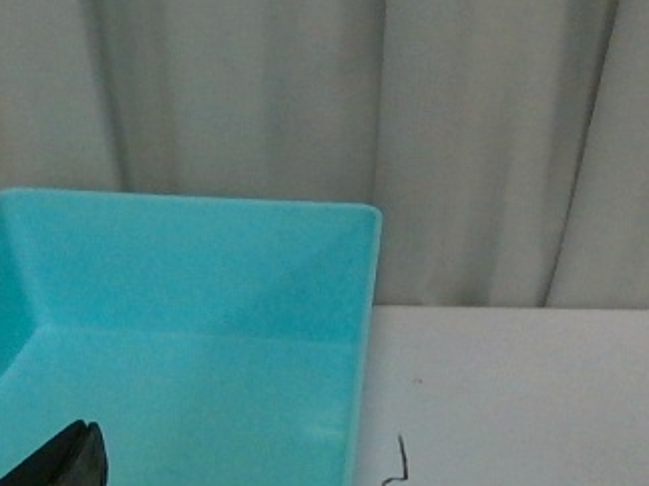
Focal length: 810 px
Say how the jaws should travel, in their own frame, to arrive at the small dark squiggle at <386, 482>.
1.6 centimeters right; 25.9 centimeters down; 24.4 centimeters forward
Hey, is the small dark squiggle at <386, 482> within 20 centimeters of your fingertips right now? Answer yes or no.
No
